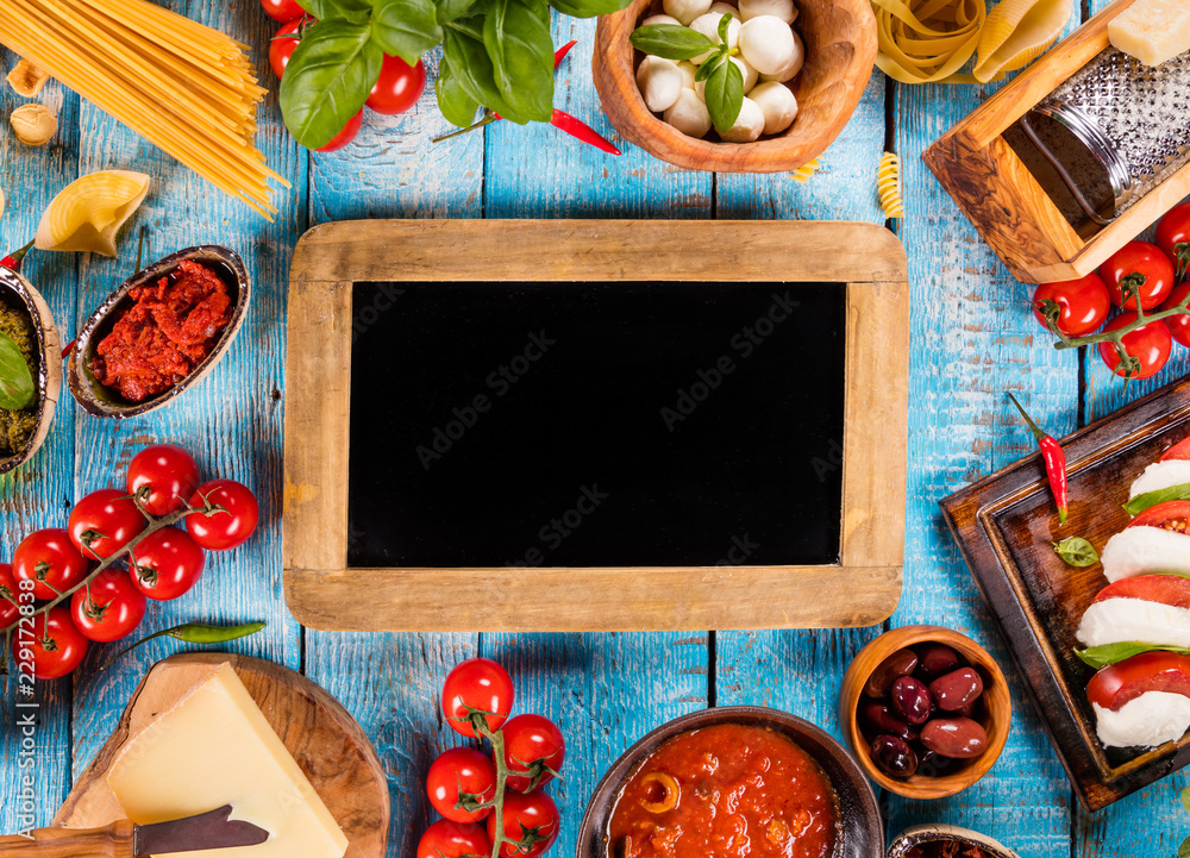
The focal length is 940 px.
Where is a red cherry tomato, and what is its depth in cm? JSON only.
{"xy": [477, 694], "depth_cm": 40.8}
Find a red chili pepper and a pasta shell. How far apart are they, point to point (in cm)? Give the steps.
Red chili pepper: at (1050, 462), depth: about 43.1 cm
Pasta shell: at (92, 212), depth: about 42.1 cm
Difference in the image plane: about 45.0 cm
Depth difference = 43.1 - 42.1 = 1.0 cm
Total distance = sqrt(difference in the image plane^2 + depth difference^2) = sqrt(45.0^2 + 1.0^2) = 45.0 cm
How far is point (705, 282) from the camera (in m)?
0.413
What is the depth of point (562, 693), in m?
0.447
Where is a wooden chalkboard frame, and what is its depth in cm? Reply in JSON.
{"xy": [592, 587], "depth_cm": 41.4}
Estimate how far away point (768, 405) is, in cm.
41.5
